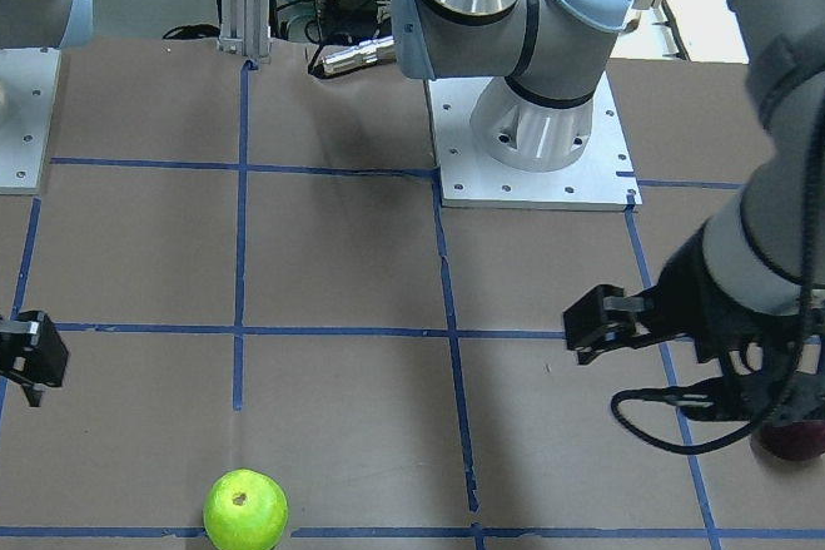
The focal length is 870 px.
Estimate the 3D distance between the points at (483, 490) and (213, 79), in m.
0.660
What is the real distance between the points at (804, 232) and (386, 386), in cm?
55.9
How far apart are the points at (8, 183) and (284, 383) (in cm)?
42.6
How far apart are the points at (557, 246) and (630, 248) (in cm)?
8.9
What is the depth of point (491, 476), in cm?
89.5
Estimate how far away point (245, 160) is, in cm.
109.9
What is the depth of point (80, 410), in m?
0.912
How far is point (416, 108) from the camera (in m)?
1.158
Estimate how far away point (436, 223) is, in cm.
106.2
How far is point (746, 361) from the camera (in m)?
0.497
